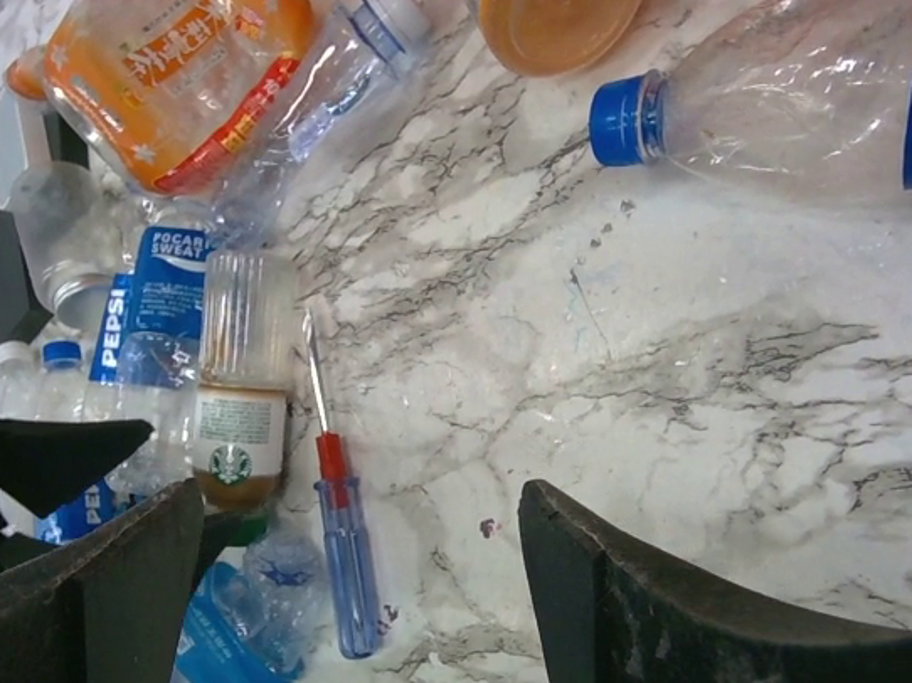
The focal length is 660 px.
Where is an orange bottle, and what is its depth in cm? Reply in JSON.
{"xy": [167, 83], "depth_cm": 37.2}
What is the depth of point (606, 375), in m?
0.276
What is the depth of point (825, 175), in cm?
22.5
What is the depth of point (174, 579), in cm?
12.9
